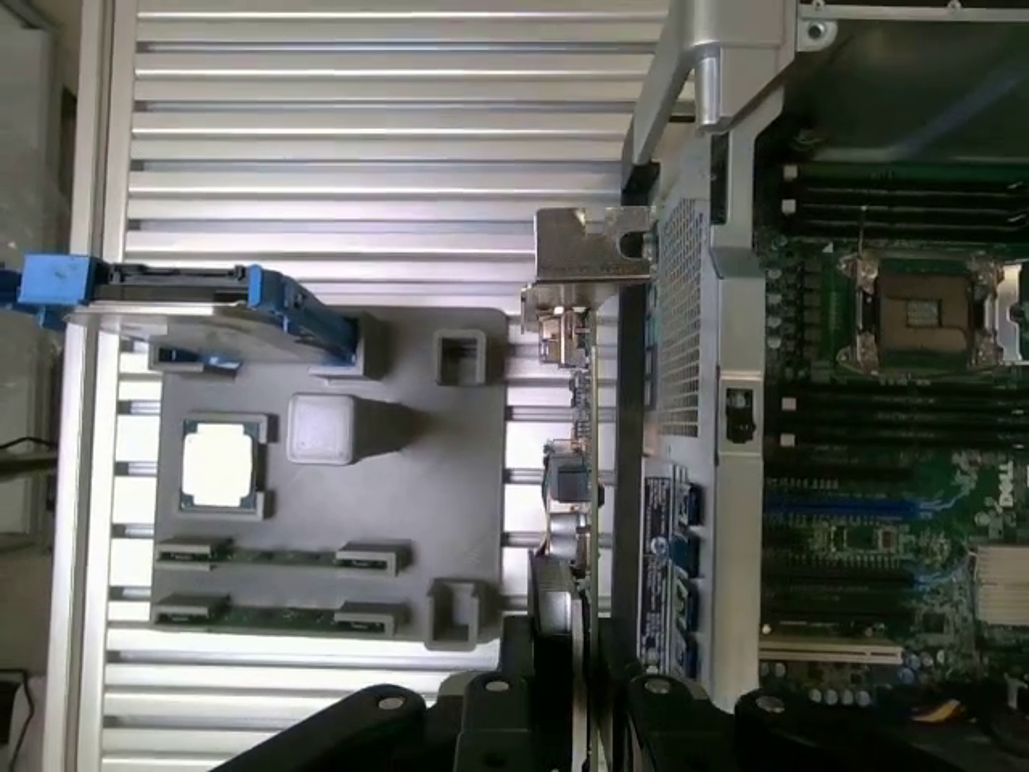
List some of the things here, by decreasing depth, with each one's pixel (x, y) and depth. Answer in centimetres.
- gray plastic tray: [412, 534]; 38.5 cm
- green motherboard: [896, 512]; 36.6 cm

